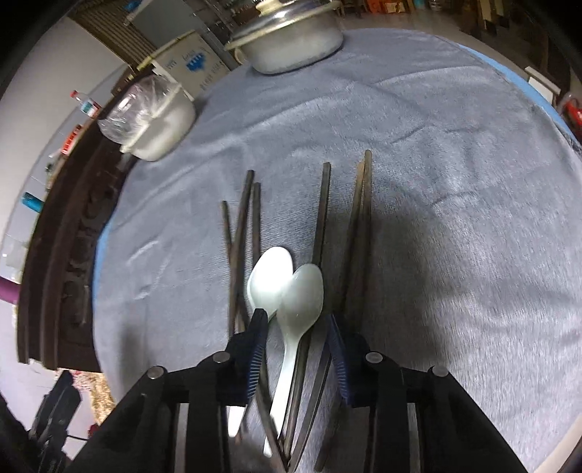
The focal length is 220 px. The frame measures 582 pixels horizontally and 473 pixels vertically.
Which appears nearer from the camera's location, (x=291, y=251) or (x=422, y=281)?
(x=422, y=281)

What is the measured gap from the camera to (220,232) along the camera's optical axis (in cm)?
20.1

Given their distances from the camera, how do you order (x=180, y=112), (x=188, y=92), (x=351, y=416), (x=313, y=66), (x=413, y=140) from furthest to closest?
(x=188, y=92) > (x=180, y=112) > (x=313, y=66) > (x=413, y=140) > (x=351, y=416)

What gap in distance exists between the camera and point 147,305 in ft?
0.732

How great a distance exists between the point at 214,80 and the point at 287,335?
7.255 feet

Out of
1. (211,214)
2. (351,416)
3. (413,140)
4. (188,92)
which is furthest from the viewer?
(188,92)

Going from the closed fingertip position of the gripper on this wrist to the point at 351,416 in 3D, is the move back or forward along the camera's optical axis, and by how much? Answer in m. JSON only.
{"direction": "back", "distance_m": 0.023}

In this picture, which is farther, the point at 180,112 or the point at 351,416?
the point at 180,112

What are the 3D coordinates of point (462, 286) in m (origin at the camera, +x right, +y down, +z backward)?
(0.098, 0.018, -0.104)

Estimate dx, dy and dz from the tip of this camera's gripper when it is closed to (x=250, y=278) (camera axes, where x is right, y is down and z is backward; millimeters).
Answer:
(-34, -21, -31)

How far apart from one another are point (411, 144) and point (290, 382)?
0.195m

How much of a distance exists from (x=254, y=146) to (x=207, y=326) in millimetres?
191

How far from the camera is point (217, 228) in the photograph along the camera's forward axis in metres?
0.204

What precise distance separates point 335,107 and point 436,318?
0.701 feet

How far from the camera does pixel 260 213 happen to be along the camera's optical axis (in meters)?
0.185

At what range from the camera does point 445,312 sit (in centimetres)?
10.4

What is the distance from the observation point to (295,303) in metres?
0.137

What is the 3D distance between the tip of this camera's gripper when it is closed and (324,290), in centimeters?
2.6

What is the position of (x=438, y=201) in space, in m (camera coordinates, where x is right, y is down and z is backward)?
(0.096, -0.037, -0.124)

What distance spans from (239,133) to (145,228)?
19.7 centimetres

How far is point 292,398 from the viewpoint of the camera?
123mm

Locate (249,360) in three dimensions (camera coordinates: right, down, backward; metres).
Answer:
(-0.018, 0.041, -0.081)

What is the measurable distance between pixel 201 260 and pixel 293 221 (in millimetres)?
98

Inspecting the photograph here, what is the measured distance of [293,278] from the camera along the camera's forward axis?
0.478 ft

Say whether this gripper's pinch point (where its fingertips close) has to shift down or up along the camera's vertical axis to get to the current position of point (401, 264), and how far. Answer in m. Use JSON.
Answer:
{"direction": "up", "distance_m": 0.032}

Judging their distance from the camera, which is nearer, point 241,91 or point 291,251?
point 291,251

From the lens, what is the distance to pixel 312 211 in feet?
0.538
